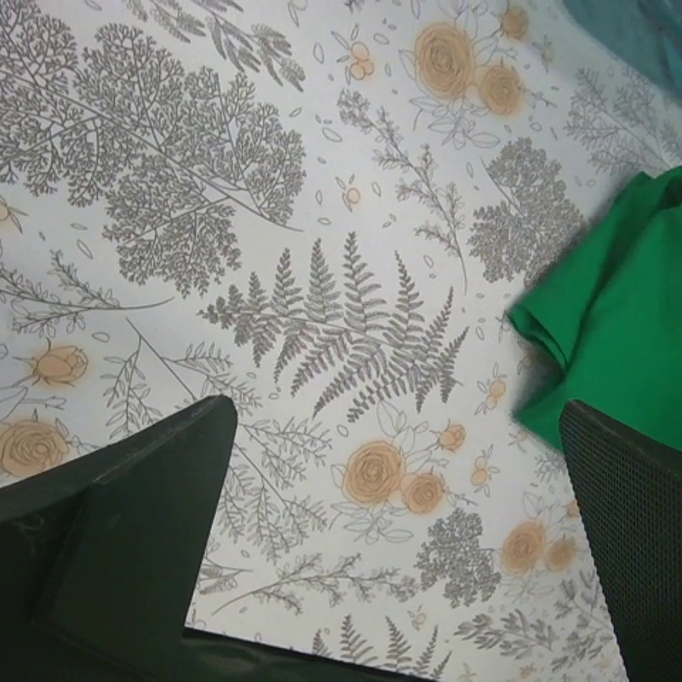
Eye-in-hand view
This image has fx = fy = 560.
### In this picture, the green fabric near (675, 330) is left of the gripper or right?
right

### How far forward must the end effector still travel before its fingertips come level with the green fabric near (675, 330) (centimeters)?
18.3

